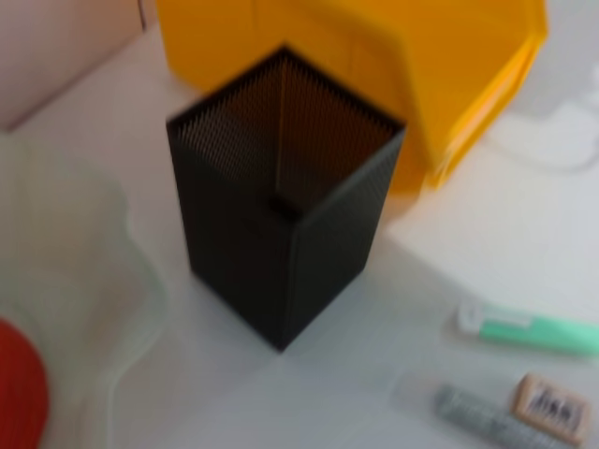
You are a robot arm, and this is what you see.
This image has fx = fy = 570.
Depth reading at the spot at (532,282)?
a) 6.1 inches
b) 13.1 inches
b

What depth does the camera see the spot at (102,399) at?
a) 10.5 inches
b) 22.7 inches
a

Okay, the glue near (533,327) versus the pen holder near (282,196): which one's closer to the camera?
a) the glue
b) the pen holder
a

